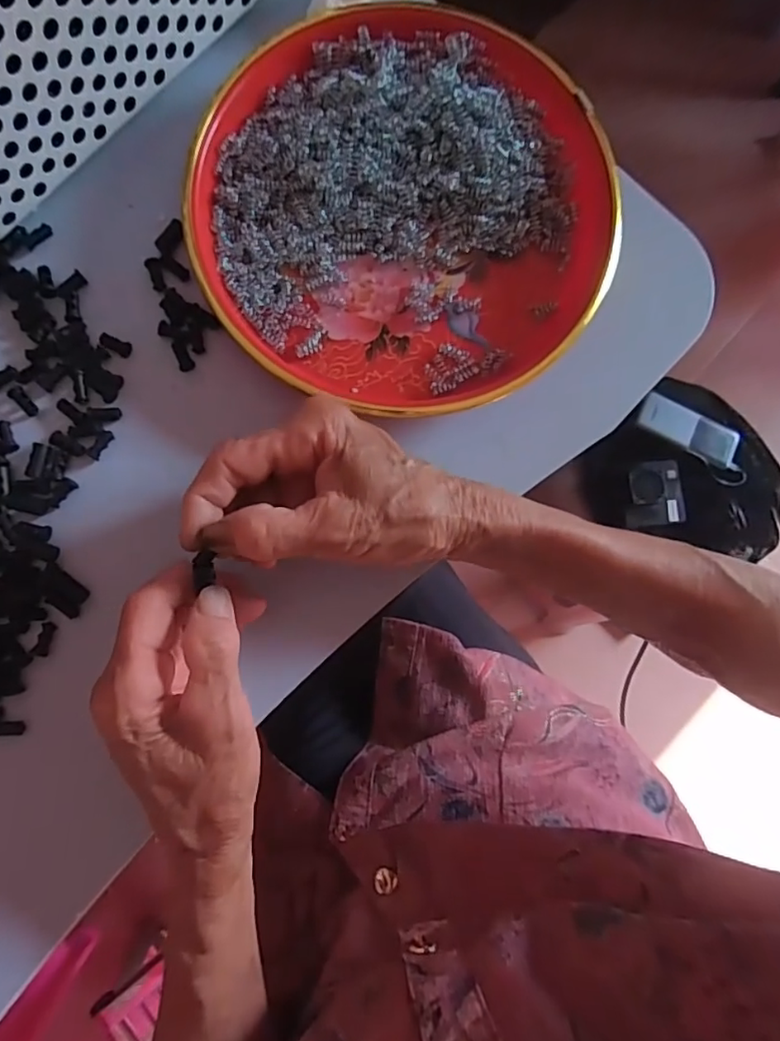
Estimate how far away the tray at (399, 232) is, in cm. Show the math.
Edge pixels: (182, 207), (619, 207)
Physical size ≈ 23.3 cm
Size in the image = 619 - 182 = 437 px
Focal length ≈ 560 px
Distance = focal length × physical size / size in the image = 560 × 23.3 / 437 = 29.9 cm
